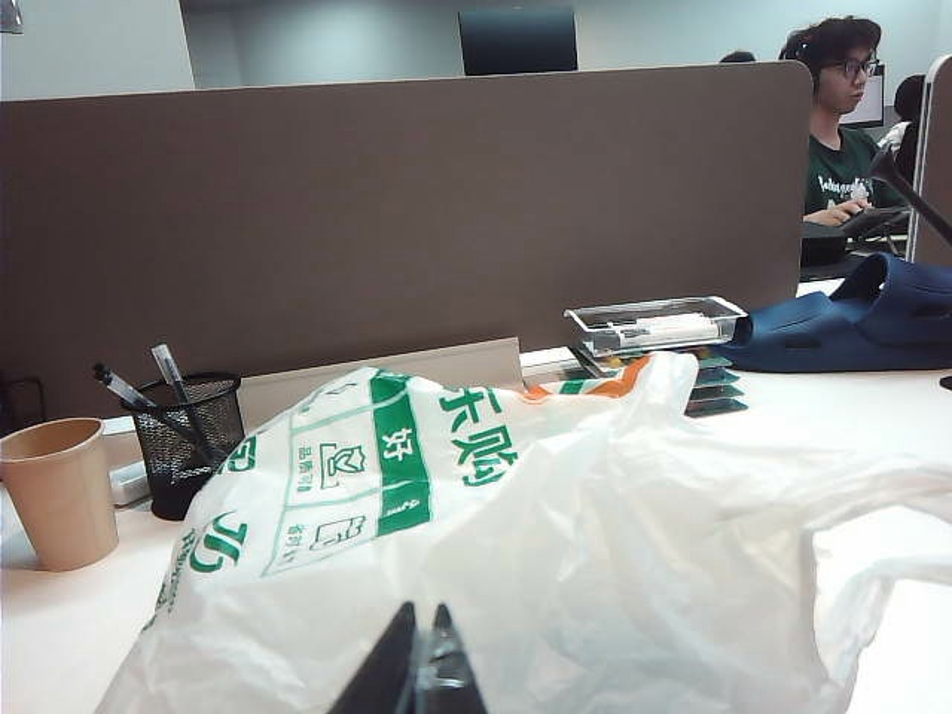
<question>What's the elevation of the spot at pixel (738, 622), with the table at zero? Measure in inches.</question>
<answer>Measured up from the table, the spot at pixel (738, 622) is at 5 inches.</answer>
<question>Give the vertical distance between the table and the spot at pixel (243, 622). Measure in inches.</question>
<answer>Measured up from the table, the spot at pixel (243, 622) is at 5 inches.</answer>
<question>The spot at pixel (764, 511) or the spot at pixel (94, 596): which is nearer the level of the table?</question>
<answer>The one that's lower is the spot at pixel (94, 596).</answer>
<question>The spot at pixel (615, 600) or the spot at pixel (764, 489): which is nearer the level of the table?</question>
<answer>The one that's lower is the spot at pixel (615, 600).</answer>
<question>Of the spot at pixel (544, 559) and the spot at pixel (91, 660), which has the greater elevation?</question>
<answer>The one that's higher is the spot at pixel (544, 559).</answer>
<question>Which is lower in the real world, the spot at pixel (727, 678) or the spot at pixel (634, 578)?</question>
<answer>Of the spot at pixel (727, 678) and the spot at pixel (634, 578), the spot at pixel (727, 678) is lower.</answer>
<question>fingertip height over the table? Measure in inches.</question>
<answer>The fingertips are 8 inches off the table.</answer>
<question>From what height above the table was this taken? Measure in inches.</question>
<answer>The camera is 11 inches above the table.</answer>
